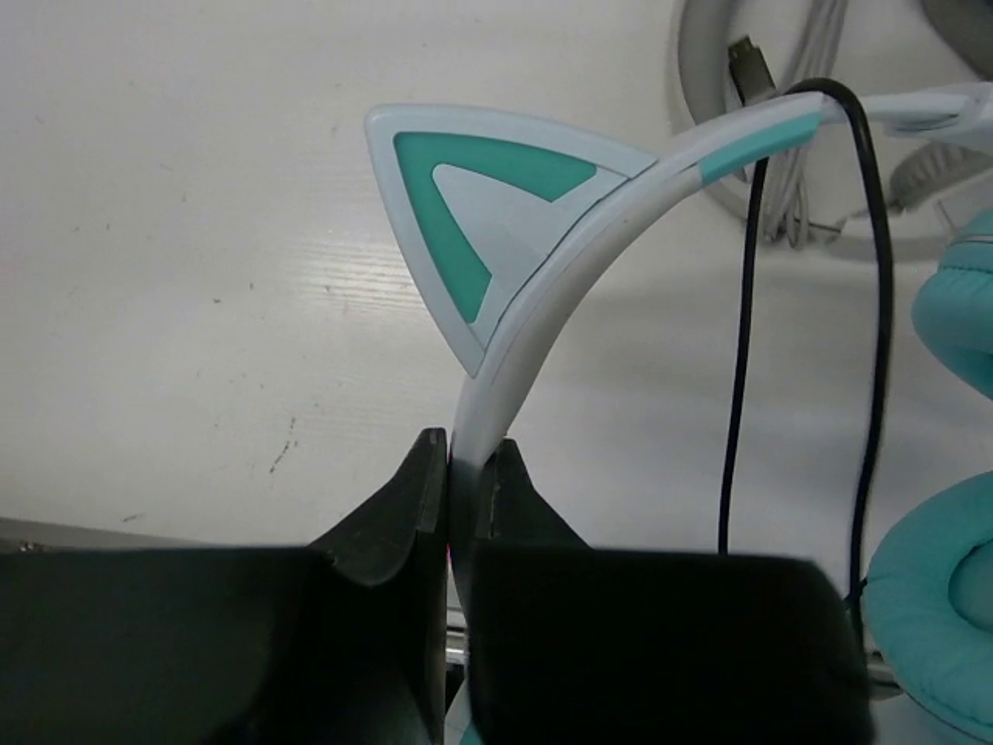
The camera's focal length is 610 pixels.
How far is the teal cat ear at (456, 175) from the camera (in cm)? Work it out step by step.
True size: about 4.1 cm
Edge pixels: (378, 109), (548, 253)
Size in pixels = sqrt((548 - 378)^2 + (253 - 109)^2) = 223 px
Distance = focal length * true size / size in pixels = 610 * 4.1 / 223 = 11.2 cm
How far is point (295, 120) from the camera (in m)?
0.37
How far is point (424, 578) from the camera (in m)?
0.07
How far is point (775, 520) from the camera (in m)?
0.35
